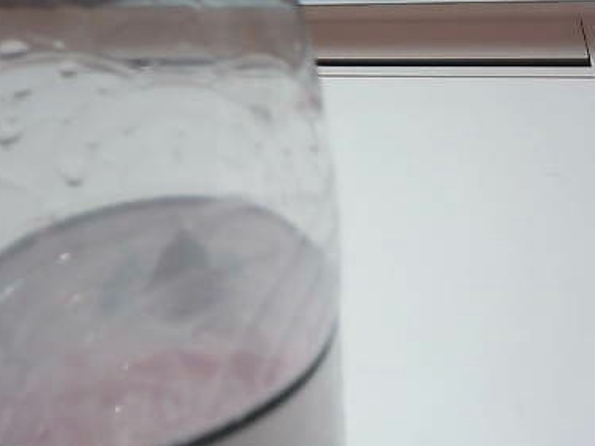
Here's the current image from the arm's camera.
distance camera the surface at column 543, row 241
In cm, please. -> 33.1 centimetres
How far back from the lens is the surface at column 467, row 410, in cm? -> 25.1 centimetres
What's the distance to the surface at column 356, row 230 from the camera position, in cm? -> 35.1 centimetres
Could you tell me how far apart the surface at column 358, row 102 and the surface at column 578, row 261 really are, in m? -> 0.202 metres
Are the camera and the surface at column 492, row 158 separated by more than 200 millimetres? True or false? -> true
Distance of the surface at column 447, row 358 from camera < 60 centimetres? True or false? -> true
